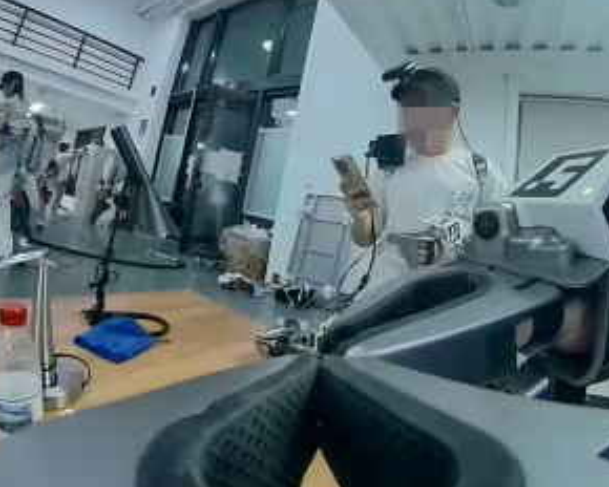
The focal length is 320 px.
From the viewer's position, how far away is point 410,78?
0.793 m

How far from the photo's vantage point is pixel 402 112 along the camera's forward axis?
0.863 meters

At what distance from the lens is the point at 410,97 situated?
81.5 centimetres

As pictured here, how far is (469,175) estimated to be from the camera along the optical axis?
834 mm

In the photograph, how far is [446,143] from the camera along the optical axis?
85.4 cm
